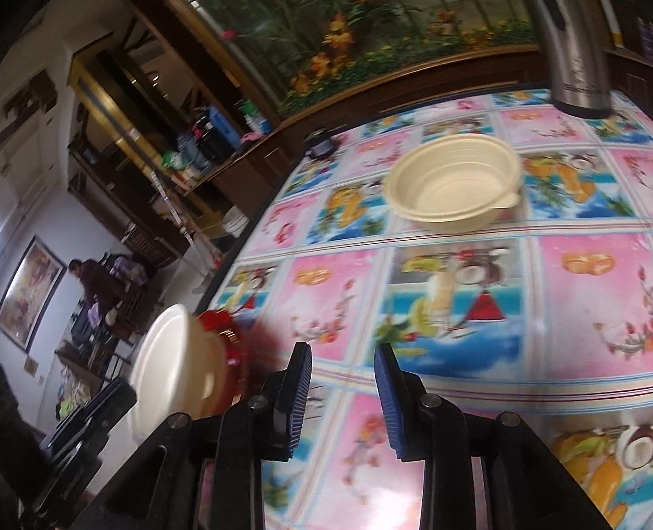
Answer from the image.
Depth reading at the beige bowl at [455, 184]?
A: 102 mm
B: 170 mm
C: 285 mm
-> C
Depth reading at the surface at [265, 109]?
A: 2575 mm
B: 651 mm
C: 5121 mm
D: 1295 mm
-> D
Depth reading at the surface at [529, 116]?
A: 290 mm
B: 448 mm
-> A
Depth reading at the surface at [143, 212]?
A: 3034 mm
B: 2029 mm
C: 4537 mm
D: 1356 mm
-> A
Depth reading at the surface at [231, 140]?
A: 1525 mm
B: 6650 mm
C: 731 mm
D: 3185 mm
-> A
